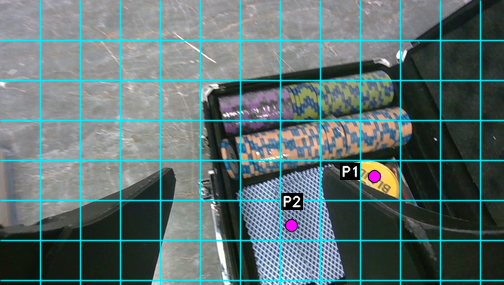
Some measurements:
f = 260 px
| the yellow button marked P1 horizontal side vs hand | right |
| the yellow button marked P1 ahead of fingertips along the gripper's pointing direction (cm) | 5.0 |
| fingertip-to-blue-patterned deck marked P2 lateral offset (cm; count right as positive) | +3.7 |
